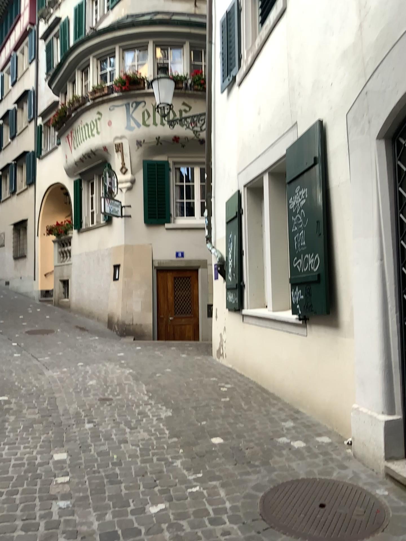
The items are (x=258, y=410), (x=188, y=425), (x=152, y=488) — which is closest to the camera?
(x=152, y=488)

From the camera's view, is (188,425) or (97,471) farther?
(188,425)

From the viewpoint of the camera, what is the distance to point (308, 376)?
4266 millimetres

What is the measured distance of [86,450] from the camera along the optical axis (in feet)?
11.4

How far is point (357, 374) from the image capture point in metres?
3.23

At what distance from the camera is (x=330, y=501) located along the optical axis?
2.67 m

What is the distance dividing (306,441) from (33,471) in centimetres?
204

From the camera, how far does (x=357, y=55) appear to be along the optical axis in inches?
128

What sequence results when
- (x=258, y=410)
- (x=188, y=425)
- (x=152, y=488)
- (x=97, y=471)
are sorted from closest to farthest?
(x=152, y=488) → (x=97, y=471) → (x=188, y=425) → (x=258, y=410)

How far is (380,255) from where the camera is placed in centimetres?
301

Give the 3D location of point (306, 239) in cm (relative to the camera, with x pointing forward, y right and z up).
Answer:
(413, 96, 24)

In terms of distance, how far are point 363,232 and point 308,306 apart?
3.67ft

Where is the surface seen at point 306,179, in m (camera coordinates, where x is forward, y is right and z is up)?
(4.10, 0.95, 0.77)

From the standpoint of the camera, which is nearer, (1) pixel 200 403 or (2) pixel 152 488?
(2) pixel 152 488

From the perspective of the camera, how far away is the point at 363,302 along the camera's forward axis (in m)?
3.17

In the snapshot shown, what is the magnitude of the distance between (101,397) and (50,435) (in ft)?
3.60

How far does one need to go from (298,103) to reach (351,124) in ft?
3.56

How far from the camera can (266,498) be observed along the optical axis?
9.00ft

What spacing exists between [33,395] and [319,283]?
324 centimetres

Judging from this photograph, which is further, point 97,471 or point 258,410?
point 258,410

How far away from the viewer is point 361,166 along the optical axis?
10.6ft

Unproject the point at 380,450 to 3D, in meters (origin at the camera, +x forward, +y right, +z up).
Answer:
(2.94, 1.16, -1.21)

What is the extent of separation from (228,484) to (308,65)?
3.51 m
